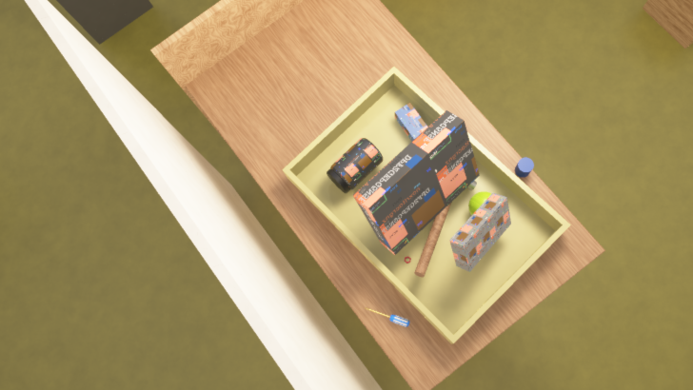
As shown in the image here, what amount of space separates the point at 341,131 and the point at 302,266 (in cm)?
90.7

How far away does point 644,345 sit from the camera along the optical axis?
2180 millimetres

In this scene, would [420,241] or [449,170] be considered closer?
[449,170]

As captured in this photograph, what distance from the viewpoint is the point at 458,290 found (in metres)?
1.485

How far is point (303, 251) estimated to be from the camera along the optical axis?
2.390m

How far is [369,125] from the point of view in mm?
1621

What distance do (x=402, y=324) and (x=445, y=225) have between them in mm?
274

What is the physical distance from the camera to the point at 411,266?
59.50 inches

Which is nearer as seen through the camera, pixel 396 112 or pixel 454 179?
pixel 454 179

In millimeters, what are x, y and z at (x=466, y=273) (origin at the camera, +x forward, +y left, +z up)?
(1494, -302, -196)

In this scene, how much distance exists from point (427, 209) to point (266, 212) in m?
1.148

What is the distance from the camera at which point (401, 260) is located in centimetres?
151.8

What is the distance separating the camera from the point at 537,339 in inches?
87.45

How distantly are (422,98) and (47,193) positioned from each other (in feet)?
5.882

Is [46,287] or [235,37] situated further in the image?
[46,287]

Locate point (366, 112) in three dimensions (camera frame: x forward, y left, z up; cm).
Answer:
(163.2, -5.3, 22.3)

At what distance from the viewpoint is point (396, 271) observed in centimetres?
151.2
